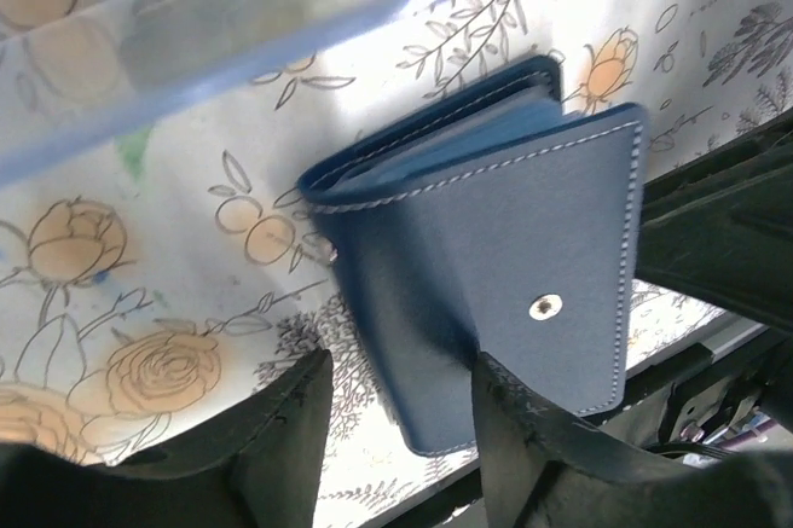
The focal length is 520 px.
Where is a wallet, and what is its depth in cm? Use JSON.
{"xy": [475, 208], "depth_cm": 12.1}
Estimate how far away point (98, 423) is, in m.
0.126
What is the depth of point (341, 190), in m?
0.115
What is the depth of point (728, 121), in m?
0.185
